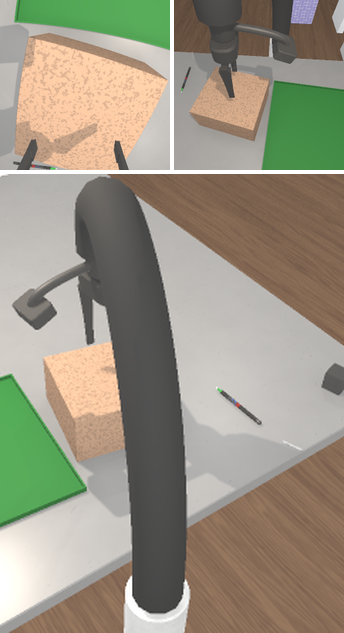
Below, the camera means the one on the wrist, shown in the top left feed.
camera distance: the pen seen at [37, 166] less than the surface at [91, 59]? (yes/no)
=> no
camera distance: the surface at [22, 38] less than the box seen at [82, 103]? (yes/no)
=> no
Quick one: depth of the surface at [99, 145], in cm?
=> 21.2 centimetres
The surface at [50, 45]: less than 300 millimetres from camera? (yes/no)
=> yes
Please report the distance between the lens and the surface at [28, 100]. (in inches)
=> 7.5 inches
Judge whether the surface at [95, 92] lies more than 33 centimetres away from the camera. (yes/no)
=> no
